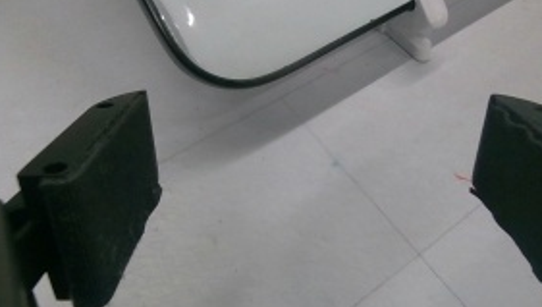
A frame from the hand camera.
Query: Does the surface at (x=369, y=139) appear deeper in the image than the surface at (x=110, y=263)?
Result: yes
Query: Does the surface at (x=328, y=290) appear deeper in the image than the surface at (x=80, y=138)?
Result: yes
Query: Does the surface at (x=367, y=8) appear deeper in the image than the surface at (x=184, y=298)?
Result: yes
Query: In this picture, how far from the camera is the surface at (x=377, y=215)? Use meters.
Result: 0.166 m
Query: Please estimate how far the surface at (x=80, y=138) lies from the surface at (x=377, y=215). Use meters.
Result: 0.119 m
